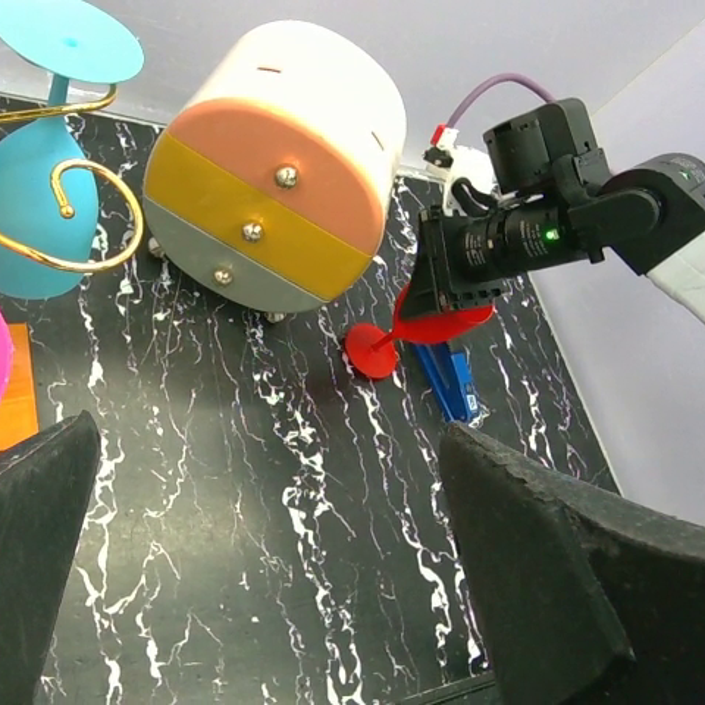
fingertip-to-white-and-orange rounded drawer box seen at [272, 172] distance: 15.5 inches.
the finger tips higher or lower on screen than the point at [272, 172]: Lower.
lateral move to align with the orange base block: 8.8 inches to the left.
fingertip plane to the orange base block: 7.3 inches.
